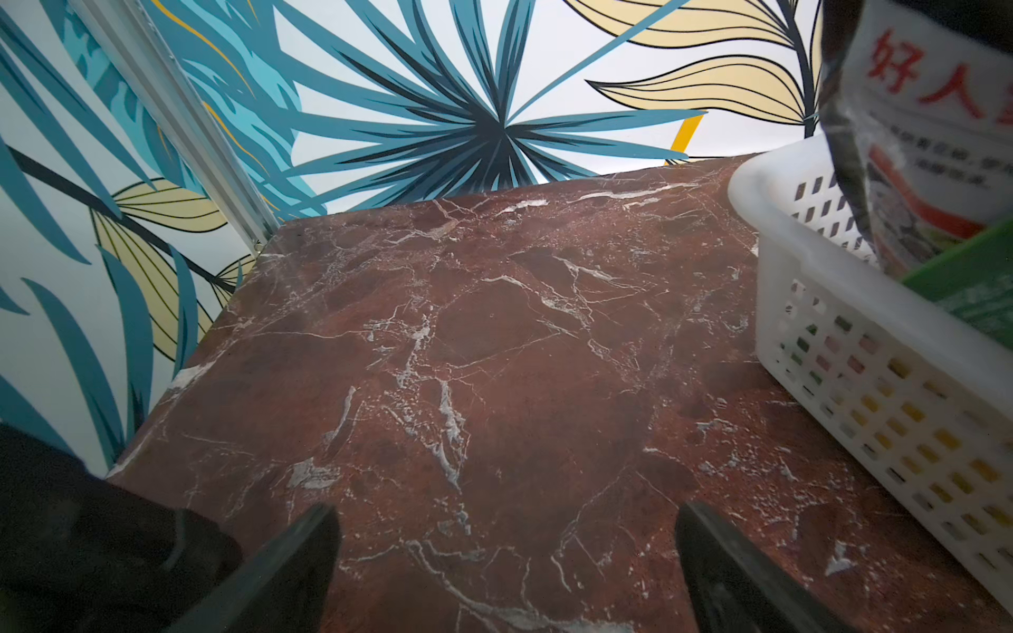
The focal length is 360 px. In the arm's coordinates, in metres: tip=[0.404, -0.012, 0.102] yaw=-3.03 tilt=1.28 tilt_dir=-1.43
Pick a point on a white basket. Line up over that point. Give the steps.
White basket: at (898, 376)
Spot straight below the gripper: (525, 593)
Error right in the image ≈ 0.144 m
Error up in the image ≈ 0.044 m
Image right, in the arm's axes = (cos(yaw), sin(yaw)) = (cos(-3.03), sin(-3.03)) = (-0.994, -0.111)
Image up, in the arm's axes = (-sin(yaw), cos(yaw)) = (0.111, -0.994)
Move = error right × image right + error up × image up = 0.144 × (-0.994, -0.111) + 0.044 × (0.111, -0.994) = (-0.138, -0.060) m
Goal = tip + move = (0.404, -0.012) + (-0.138, -0.060) = (0.266, -0.072) m
Distance to move = √((-0.138)² + (-0.060)²) = 0.150 m
Lined up to begin with (within 0.02 m)? 0.150 ≥ 0.02, so no
